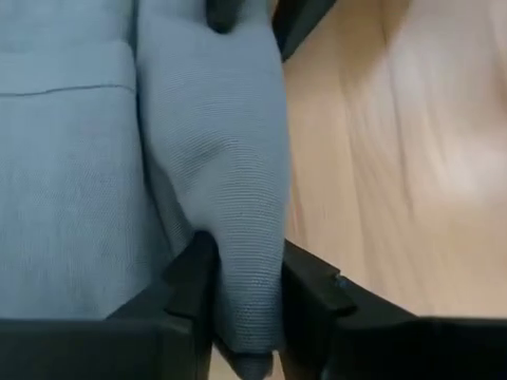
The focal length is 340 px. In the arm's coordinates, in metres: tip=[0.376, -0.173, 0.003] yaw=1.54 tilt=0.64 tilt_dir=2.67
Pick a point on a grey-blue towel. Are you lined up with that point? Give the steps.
Grey-blue towel: at (23, 158)
Going straight down, the gripper lands at: (228, 254)
Gap right in the image ≈ -0.066 m
Gap up in the image ≈ 0.029 m
Image right, in the arm's axes = (cos(yaw), sin(yaw)) = (cos(1.54), sin(1.54)) = (0.031, 1.000)
Image up, in the arm's axes = (-sin(yaw), cos(yaw)) = (-1.000, 0.031)
Move = gap right × image right + gap up × image up = -0.066 × (0.031, 1.000) + 0.029 × (-1.000, 0.031) = (-0.031, -0.065) m
Goal = tip + move = (0.376, -0.173) + (-0.031, -0.065) = (0.345, -0.238) m
Distance to move = √((-0.031)² + (-0.065)²) = 0.072 m
Lined up (within 0.02 m)? 0.072 ≥ 0.02, so no
